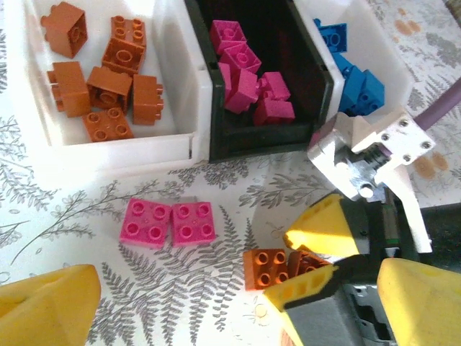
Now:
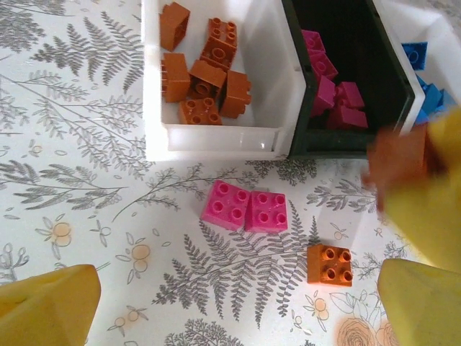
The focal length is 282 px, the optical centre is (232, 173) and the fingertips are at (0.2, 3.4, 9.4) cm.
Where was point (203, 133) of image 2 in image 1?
[106, 150]
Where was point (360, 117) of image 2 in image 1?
[286, 108]
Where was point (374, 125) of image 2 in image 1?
[302, 115]
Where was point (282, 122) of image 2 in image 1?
[196, 126]
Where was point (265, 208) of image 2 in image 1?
[188, 221]
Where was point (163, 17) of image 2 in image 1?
[50, 20]
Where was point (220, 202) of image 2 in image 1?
[135, 223]
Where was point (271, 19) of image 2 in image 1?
[173, 15]
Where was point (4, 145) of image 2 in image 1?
out of view
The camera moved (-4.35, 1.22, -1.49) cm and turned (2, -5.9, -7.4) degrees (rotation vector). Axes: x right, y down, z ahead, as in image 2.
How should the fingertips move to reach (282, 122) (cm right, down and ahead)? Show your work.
In image 1: (196, 126)
Lens distortion: small
Corrected for the turn = (196, 126) rotated by (-2, 5.9, 7.4) degrees = (231, 134)
Disparity in x = 231 - 282 = -51 px
Pixels from centre = 231 - 232 = -1 px
Depth = (focal length * move right - pixels from centre * move ahead) / disparity = (282 * (-4.35) - (-1) * (-1.49)) / (-51) = (-1226.7 - 1.49) / (-51) = -1228.19 / (-51) = 24.1 cm
Right of the camera = (x - centre x) * depth / focal length = (282 - 232) * 24.1 / 282 = 4.3 cm
Down from the camera = (y - centre y) * depth / focal length = (122 - 173) * 24.1 / 282 = -4.4 cm
Offset = (right, down, depth) - fingertips = (4.3, -4.4, 24.1) - (0.2, 3.4, 9.4) = (4.1, -7.8, 14.7) cm
If I closed now, would that point be between the fingertips? no
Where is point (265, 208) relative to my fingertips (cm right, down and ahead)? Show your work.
In image 1: (188, 221)
Lens distortion: small
Corrected for the turn = (188, 221) rotated by (-2, 5.9, 7.4) degrees = (211, 226)
Disparity in x = 211 - 265 = -54 px
Pixels from centre = 211 - 232 = -21 px
Depth = (focal length * move right - pixels from centre * move ahead) / disparity = (282 * (-4.35) - (-21) * (-1.49)) / (-54) = (-1226.7 - 31.29) / (-54) = -1257.99 / (-54) = 23.3 cm
Right of the camera = (x - centre x) * depth / focal length = (265 - 232) * 23.3 / 282 = 2.7 cm
Down from the camera = (y - centre y) * depth / focal length = (208 - 173) * 23.3 / 282 = 2.9 cm
Offset = (right, down, depth) - fingertips = (2.7, 2.9, 23.3) - (0.2, 3.4, 9.4) = (2.5, -0.5, 13.9) cm
If I closed now, would that point be between the fingertips? no
